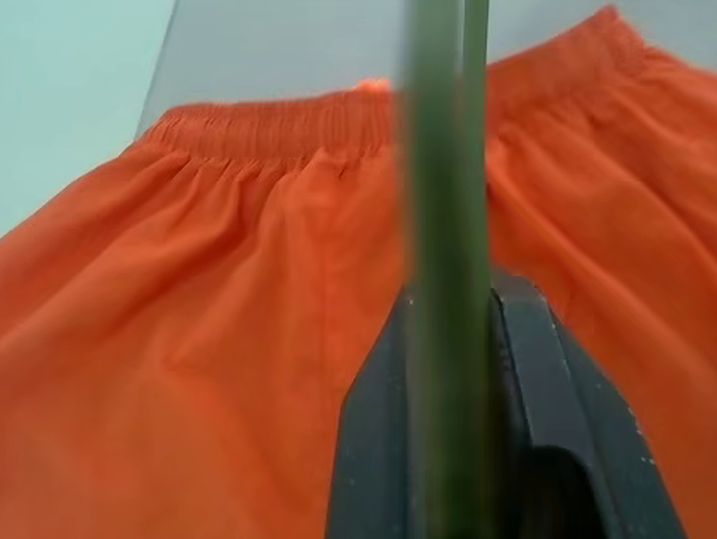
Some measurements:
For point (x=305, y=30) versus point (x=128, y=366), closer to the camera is point (x=128, y=366).
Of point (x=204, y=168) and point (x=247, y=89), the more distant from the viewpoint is point (x=247, y=89).
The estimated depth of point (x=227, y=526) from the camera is 0.190 meters.
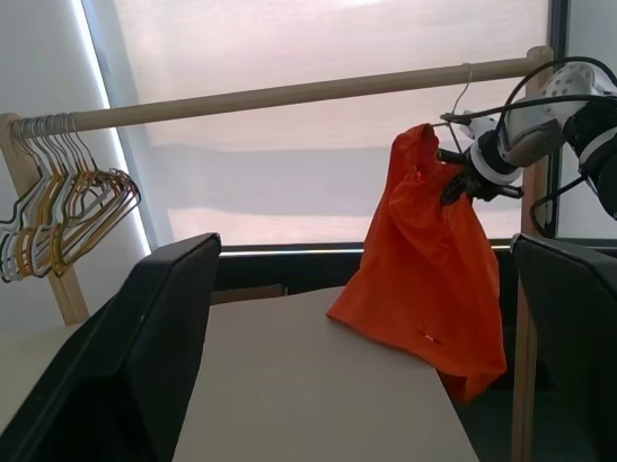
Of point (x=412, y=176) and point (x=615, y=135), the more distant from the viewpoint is point (x=412, y=176).
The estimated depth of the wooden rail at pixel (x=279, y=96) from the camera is 0.647 meters.
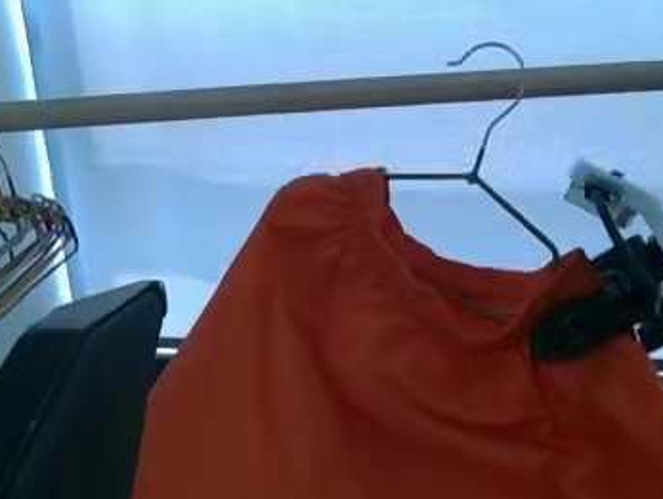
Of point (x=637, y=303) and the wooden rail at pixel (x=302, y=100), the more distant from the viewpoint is the wooden rail at pixel (x=302, y=100).
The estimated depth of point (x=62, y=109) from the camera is 0.678 meters.
